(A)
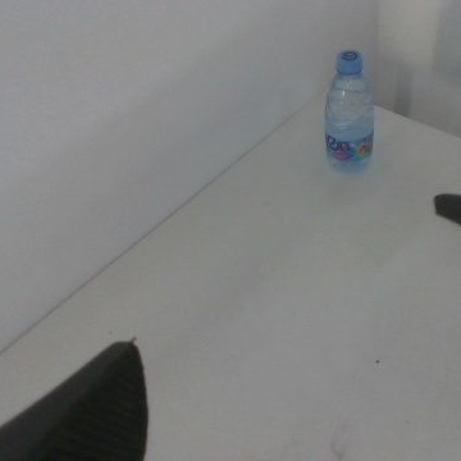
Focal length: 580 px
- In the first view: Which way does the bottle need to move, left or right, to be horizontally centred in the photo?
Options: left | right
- left
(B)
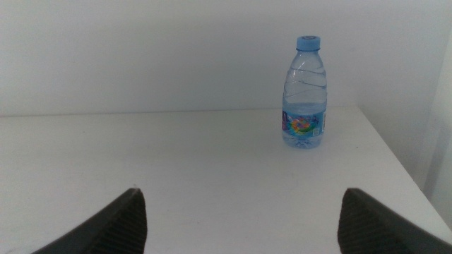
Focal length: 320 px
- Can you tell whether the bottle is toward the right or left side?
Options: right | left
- right
